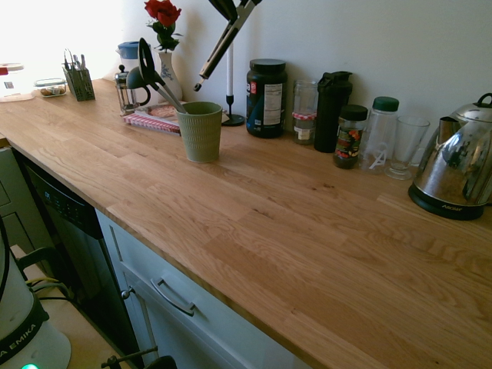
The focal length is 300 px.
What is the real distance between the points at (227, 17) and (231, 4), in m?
0.034
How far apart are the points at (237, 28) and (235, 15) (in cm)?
2.8
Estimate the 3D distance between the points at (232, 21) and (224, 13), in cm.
2.5
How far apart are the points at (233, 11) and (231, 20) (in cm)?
2.1
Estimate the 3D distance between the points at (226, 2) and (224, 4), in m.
0.006
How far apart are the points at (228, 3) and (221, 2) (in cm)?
1.5
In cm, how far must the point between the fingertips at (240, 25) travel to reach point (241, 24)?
0.9
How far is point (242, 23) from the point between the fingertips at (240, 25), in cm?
0.9
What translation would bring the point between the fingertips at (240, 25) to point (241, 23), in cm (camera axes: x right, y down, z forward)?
0.4, -0.1, -0.9
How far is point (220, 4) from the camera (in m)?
0.652
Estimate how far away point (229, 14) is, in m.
0.668
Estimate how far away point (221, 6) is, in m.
0.658
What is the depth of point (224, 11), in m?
0.665
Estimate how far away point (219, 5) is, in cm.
65.9
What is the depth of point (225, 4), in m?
0.641
